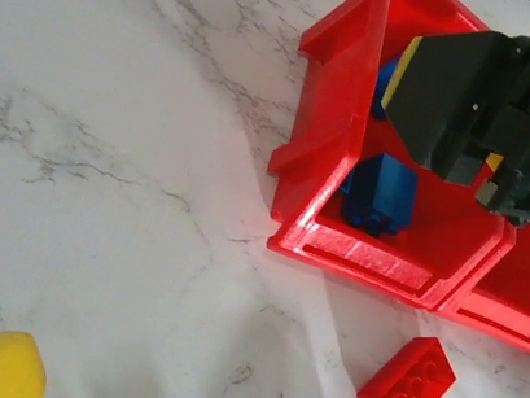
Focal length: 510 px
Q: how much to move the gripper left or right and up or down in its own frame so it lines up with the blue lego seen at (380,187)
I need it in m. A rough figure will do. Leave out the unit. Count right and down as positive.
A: 0.05, 0.07
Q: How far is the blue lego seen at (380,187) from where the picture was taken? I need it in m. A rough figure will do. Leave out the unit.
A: 0.31
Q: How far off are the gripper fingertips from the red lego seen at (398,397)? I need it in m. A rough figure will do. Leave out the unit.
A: 0.23
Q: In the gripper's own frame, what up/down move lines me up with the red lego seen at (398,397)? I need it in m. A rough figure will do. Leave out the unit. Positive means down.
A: 0.17
